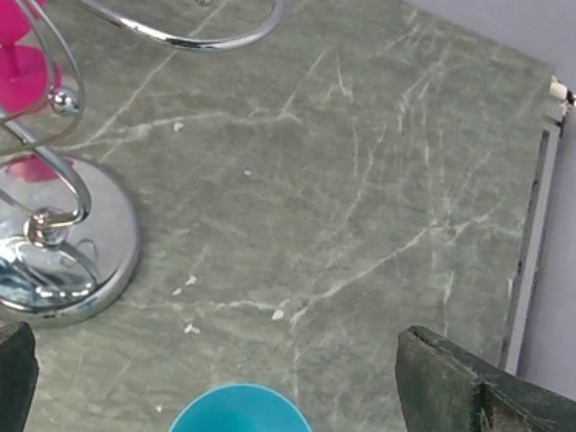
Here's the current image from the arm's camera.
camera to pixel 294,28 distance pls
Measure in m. 0.635 m
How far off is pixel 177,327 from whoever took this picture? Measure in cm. 48.0 cm
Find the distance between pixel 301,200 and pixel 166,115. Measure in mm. 146 mm
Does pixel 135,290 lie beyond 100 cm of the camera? no
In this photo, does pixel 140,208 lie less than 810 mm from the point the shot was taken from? yes
